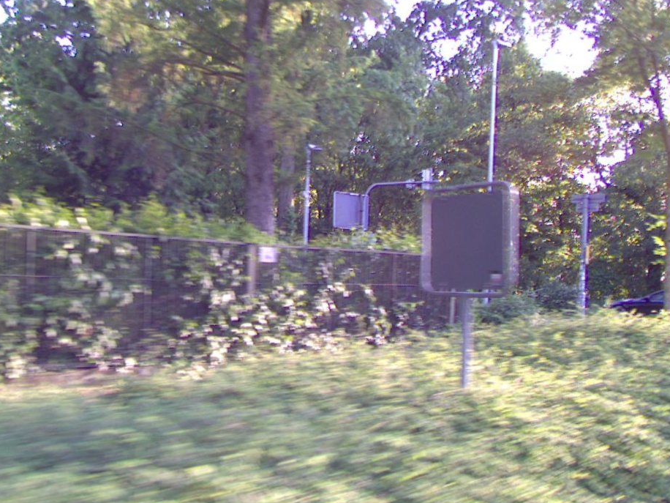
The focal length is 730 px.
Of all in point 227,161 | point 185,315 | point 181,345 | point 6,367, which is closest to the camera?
point 6,367

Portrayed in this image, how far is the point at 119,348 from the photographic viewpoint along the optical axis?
27.8 feet

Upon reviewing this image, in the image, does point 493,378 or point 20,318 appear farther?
point 20,318

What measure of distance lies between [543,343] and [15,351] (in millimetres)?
5377

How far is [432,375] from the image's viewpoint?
517 centimetres

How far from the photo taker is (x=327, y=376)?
542 centimetres

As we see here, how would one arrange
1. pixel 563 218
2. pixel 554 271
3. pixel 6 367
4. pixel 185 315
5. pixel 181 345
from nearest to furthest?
pixel 6 367
pixel 181 345
pixel 185 315
pixel 554 271
pixel 563 218

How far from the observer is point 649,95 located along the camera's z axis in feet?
35.0

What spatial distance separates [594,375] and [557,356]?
3.18 feet

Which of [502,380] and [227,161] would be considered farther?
[227,161]

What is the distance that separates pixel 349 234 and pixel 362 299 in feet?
3.34

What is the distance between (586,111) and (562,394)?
53.1 metres

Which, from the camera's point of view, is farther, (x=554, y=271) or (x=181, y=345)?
(x=554, y=271)

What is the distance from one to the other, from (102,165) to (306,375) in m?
16.3

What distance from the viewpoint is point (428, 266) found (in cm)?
524

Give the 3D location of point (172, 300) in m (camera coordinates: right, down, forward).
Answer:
(-2.07, 0.60, 9.05)

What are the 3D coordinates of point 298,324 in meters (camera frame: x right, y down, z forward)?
(-0.56, 1.02, 10.63)

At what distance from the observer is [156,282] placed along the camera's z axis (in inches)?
348

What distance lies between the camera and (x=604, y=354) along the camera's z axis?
7.03 m

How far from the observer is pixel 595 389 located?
18.5 ft

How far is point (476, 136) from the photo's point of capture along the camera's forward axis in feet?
163

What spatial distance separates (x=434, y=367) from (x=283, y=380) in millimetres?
1171

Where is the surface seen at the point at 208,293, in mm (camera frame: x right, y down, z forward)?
(-1656, 517, 9353)
